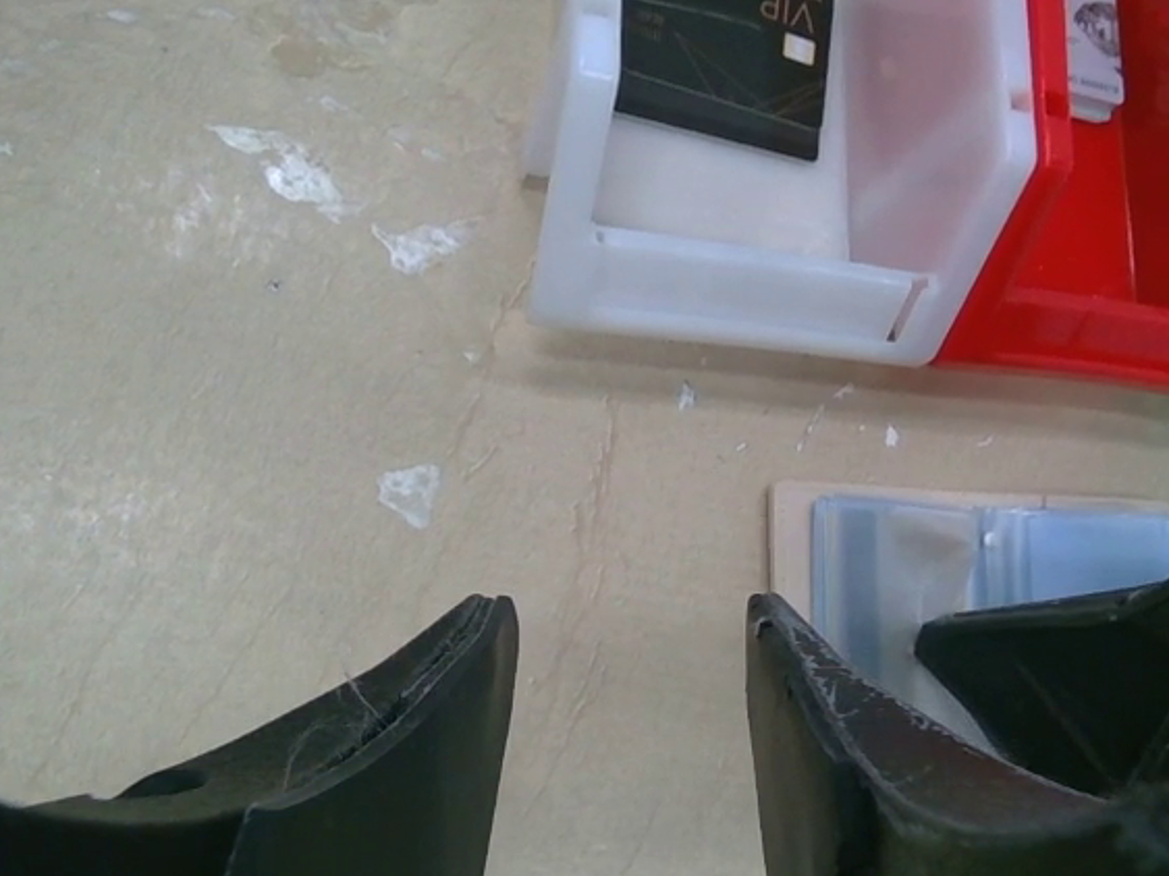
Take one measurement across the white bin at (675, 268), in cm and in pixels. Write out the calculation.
Actual span ≈ 13.9 cm
Edges: (526, 161), (1035, 161)
Span in the image = 1035 − 526 = 509 px
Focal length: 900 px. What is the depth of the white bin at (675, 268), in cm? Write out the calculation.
Distance from the camera = focal length × actual span ÷ span in the image = 900 × 13.9 ÷ 509 = 24.6 cm
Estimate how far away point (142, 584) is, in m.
0.216
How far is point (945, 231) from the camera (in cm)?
24.2
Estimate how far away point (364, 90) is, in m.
0.252
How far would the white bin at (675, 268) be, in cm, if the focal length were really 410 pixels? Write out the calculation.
Distance from the camera = focal length × actual span ÷ span in the image = 410 × 13.9 ÷ 509 = 11.2 cm
